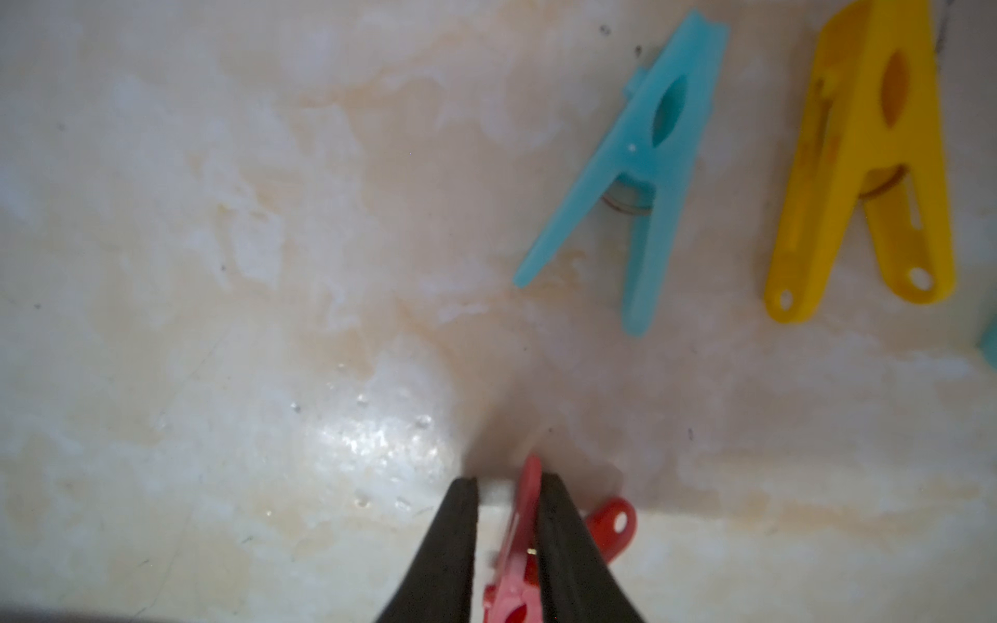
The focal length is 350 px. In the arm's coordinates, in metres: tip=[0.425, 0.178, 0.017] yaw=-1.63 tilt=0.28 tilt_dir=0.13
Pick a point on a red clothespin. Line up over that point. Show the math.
Red clothespin: at (514, 593)
Where the gripper would land: (502, 497)
Gap right in the image ≈ 0.003 m
Gap up in the image ≈ -0.020 m
Image right, in the arm's axes = (cos(yaw), sin(yaw)) = (cos(-1.63), sin(-1.63)) = (-0.059, -0.998)
Image up, in the arm's axes = (-sin(yaw), cos(yaw)) = (0.998, -0.059)
Move = gap right × image right + gap up × image up = 0.003 × (-0.059, -0.998) + (-0.020) × (0.998, -0.059) = (-0.020, -0.002) m
Goal = tip + move = (0.425, 0.178) + (-0.020, -0.002) = (0.405, 0.176) m
Distance to move = √((-0.020)² + (-0.002)²) = 0.02010 m
Lined up already (within 0.02 m)? 0.02010 ≥ 0.02, so no
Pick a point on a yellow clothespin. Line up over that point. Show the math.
Yellow clothespin: at (870, 133)
Where the gripper would land: (502, 497)
Gap right in the image ≈ 0.068 m
Gap up in the image ≈ 0.086 m
Image right, in the arm's axes = (cos(yaw), sin(yaw)) = (cos(-1.63), sin(-1.63)) = (-0.059, -0.998)
Image up, in the arm's axes = (-sin(yaw), cos(yaw)) = (0.998, -0.059)
Move = gap right × image right + gap up × image up = 0.068 × (-0.059, -0.998) + 0.086 × (0.998, -0.059) = (0.082, -0.073) m
Goal = tip + move = (0.425, 0.178) + (0.082, -0.073) = (0.507, 0.105) m
Distance to move = √(0.082² + (-0.073)²) = 0.110 m
Lined up already (within 0.02 m)? 0.110 ≥ 0.02, so no
